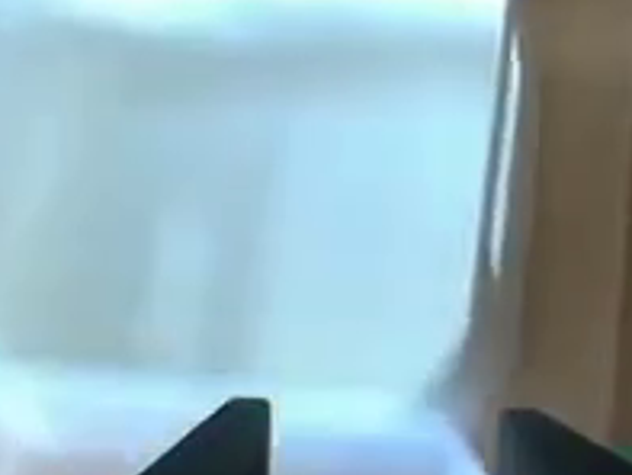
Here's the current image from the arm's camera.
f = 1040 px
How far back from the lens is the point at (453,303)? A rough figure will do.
31 cm.
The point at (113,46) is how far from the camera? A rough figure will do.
37 cm.
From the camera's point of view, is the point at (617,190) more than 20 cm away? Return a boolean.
True
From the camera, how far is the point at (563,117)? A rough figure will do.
32 cm.
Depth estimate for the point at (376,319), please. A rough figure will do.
31 cm.
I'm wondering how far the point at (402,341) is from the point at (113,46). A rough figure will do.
15 cm.
